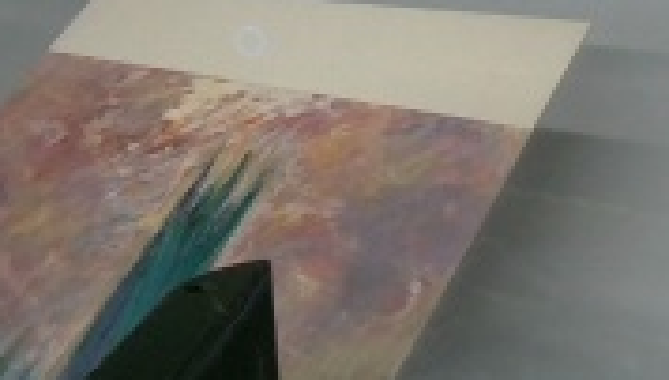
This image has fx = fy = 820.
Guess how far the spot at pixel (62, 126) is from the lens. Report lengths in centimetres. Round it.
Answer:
18 centimetres.
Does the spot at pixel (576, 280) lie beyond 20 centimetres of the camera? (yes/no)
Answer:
No.
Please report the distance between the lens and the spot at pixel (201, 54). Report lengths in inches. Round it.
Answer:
7 inches.
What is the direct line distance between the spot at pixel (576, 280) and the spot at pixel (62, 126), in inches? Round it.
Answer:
4 inches.
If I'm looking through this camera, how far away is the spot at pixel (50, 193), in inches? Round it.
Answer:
6 inches.
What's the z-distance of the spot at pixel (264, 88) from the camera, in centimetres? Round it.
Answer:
15 centimetres.
